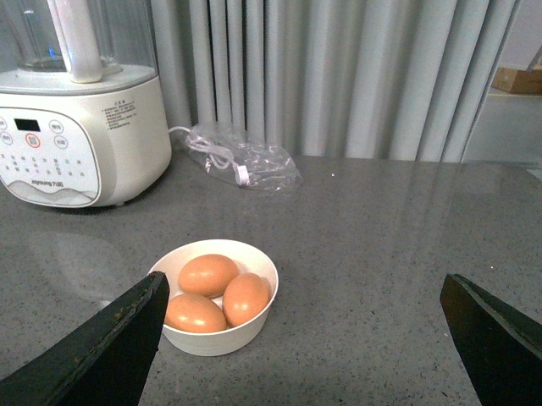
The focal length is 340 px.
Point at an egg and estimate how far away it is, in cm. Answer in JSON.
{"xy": [206, 275], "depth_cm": 31.6}
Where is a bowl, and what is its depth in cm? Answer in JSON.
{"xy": [209, 344], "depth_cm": 26.3}
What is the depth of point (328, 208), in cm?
50.7
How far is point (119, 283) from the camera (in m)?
0.361
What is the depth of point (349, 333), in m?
0.308
